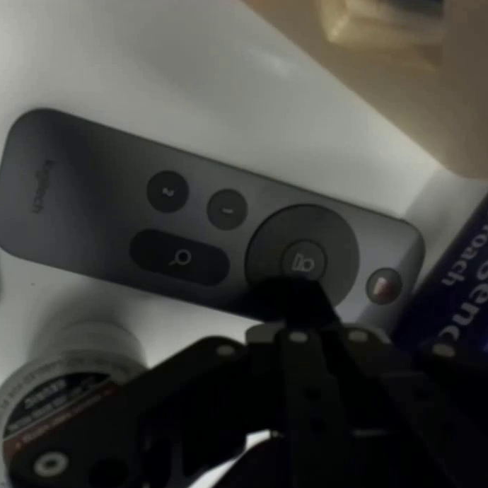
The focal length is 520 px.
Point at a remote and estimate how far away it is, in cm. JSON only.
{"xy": [196, 219], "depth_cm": 16.8}
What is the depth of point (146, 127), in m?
0.164
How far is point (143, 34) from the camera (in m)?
0.159
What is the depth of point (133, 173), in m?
0.163
